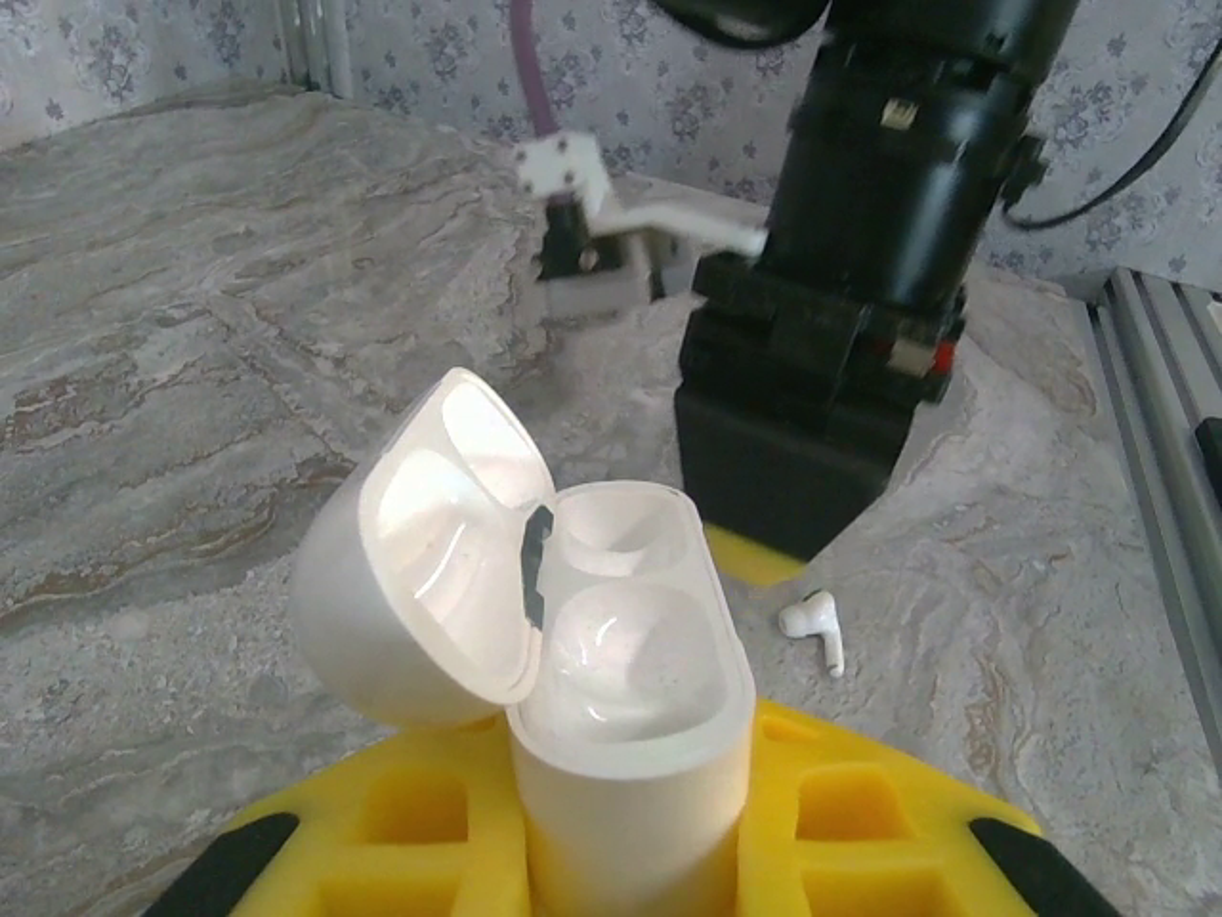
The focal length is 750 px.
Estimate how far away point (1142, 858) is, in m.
0.24
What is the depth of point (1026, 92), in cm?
16.1
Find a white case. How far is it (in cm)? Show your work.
Position in the image: (440, 612)
Edges: (376, 457), (734, 824)
Apparent size = sqrt((734 - 376)^2 + (824 - 457)^2) = 513 px
Actual size: about 4.2 cm
Distance = focal length * actual size / apparent size = 750 * 4.2 / 513 = 6.1 cm
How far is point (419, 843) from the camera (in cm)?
6.9
